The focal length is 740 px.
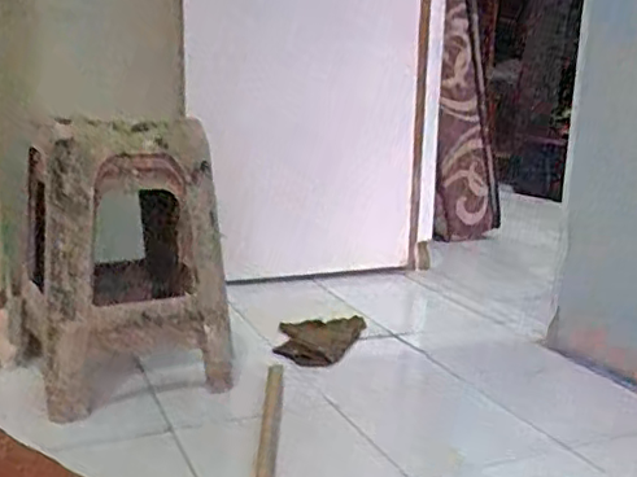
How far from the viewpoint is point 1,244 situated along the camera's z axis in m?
1.562

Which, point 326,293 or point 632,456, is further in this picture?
point 326,293

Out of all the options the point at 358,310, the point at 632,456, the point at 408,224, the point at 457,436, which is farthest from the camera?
the point at 408,224

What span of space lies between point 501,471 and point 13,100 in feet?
3.778

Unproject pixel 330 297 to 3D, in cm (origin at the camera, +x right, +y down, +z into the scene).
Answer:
(3.5, 17.5, 218.8)

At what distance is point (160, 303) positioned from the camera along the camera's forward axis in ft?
4.619

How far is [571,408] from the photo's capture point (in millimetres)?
1504

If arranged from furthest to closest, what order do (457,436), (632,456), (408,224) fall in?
(408,224), (457,436), (632,456)

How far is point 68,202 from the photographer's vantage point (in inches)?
52.38

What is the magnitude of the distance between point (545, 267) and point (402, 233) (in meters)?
0.516

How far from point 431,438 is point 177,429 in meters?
0.485

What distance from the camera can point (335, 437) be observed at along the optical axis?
1.331 metres

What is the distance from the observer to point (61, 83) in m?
1.396

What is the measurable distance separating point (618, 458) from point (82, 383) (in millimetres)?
1000

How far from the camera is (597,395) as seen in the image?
5.001 feet

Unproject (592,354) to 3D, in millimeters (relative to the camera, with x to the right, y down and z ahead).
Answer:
(699, 297, 1870)

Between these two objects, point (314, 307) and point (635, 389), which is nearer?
point (635, 389)

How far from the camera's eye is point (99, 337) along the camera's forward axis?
1.379 m

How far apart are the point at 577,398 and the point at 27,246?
1185 millimetres

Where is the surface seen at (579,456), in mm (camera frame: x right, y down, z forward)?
(459, 385, 1286)

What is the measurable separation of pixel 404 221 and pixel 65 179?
5.466 feet

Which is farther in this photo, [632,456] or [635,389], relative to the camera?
[635,389]

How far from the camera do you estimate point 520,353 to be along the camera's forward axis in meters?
1.751
